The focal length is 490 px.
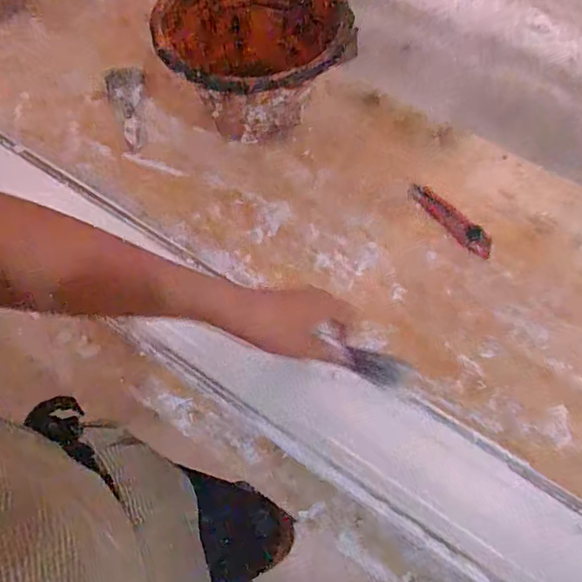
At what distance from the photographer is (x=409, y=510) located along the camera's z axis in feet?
1.641

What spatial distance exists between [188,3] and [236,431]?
0.586 m

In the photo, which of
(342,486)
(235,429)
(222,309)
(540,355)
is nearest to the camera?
(222,309)

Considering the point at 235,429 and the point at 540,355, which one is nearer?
the point at 235,429

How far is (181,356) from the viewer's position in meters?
0.555

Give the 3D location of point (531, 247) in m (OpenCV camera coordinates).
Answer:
(0.339, -0.061, 0.693)

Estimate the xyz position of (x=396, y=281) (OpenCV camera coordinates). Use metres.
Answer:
(0.143, -0.012, 0.666)

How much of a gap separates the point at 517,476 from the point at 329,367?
0.738 feet

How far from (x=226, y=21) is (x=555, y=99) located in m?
2.012

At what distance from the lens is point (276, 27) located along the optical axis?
0.716 meters

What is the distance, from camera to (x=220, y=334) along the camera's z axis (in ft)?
1.860

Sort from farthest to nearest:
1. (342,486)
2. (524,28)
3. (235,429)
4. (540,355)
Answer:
(524,28), (540,355), (235,429), (342,486)

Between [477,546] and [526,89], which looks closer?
[477,546]

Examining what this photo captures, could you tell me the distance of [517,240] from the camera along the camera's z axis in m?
0.696

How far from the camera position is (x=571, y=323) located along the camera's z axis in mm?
651

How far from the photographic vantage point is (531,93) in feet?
7.353

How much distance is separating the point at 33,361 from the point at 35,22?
681mm

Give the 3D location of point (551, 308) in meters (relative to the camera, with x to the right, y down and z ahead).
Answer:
(0.350, 0.024, 0.661)

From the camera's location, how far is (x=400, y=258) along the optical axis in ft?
2.235

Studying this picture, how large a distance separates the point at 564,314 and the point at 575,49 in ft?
6.547

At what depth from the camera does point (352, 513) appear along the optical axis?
530 millimetres

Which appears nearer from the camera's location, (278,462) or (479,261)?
(278,462)

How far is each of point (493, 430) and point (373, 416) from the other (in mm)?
157
